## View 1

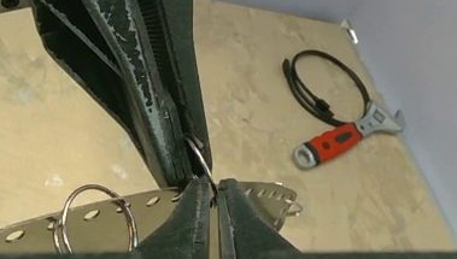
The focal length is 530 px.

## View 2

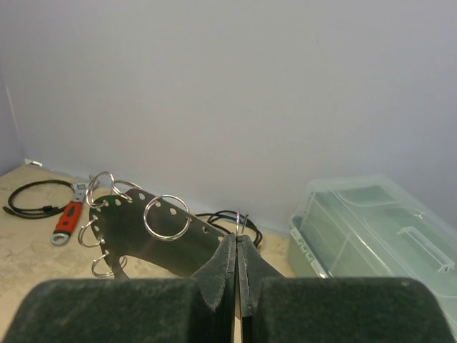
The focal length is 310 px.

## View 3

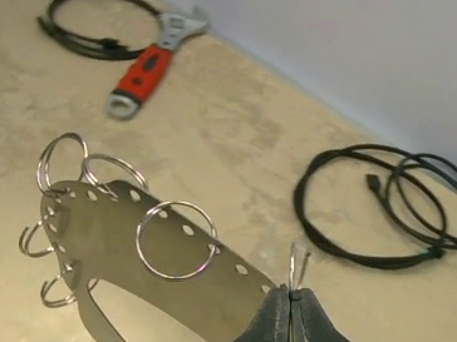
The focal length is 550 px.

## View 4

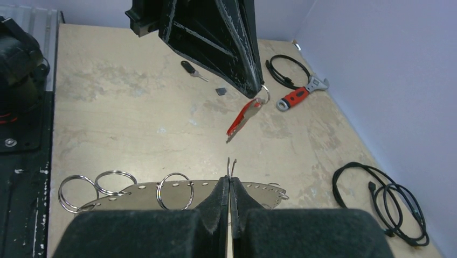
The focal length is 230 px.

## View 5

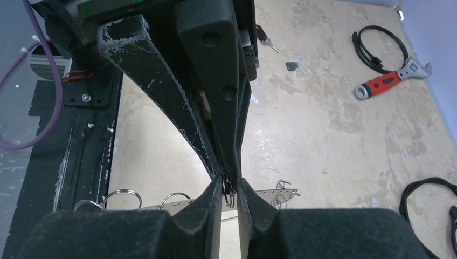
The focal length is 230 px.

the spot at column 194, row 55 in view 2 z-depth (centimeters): 65
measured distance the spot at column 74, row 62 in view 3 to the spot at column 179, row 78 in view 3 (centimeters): 12
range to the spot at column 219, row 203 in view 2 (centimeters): 80
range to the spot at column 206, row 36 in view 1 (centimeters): 77
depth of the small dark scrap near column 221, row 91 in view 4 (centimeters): 59
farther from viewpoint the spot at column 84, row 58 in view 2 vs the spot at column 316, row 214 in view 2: spot at column 84, row 58 in view 2
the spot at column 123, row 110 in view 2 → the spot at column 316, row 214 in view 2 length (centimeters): 51
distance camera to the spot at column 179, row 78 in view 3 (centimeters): 68
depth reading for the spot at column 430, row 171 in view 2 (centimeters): 61
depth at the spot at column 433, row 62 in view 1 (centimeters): 81
